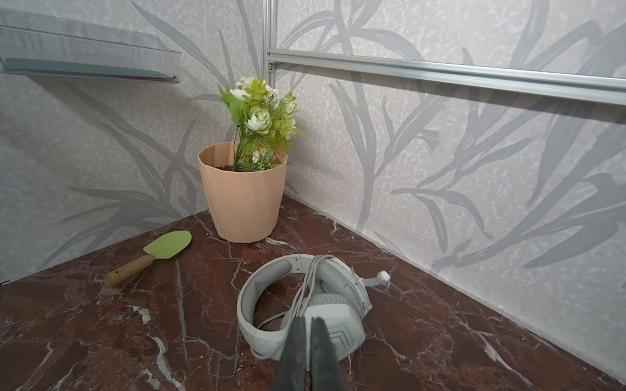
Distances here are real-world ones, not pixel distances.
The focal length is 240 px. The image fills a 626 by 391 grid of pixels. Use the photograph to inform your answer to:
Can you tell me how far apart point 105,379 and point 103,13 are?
22.96 inches

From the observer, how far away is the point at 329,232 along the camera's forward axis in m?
0.65

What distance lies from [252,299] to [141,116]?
47.1 cm

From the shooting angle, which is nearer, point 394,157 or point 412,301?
point 412,301

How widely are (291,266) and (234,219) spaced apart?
0.16m

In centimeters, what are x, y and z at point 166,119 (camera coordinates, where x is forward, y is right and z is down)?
(58.7, -36.7, -17.8)

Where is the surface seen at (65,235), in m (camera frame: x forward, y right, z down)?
(0.512, -0.545, 0.081)

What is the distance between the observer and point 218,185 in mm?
482

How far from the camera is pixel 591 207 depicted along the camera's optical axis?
0.40m

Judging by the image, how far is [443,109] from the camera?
491mm

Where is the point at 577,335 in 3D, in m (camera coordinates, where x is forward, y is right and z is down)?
(0.454, 0.471, 0.232)

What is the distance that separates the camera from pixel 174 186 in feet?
2.16

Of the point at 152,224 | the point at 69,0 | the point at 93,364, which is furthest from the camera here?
the point at 152,224

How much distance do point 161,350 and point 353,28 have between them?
690 millimetres

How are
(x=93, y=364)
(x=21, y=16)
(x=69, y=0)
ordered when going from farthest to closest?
(x=69, y=0)
(x=21, y=16)
(x=93, y=364)

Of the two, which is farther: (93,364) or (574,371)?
(574,371)

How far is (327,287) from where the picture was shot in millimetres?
386

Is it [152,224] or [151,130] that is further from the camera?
[152,224]

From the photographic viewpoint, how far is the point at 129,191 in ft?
1.91

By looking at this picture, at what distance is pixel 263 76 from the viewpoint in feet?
2.42

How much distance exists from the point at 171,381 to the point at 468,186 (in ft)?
1.94

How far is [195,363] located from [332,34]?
26.87 inches

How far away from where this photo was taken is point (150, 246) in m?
0.52
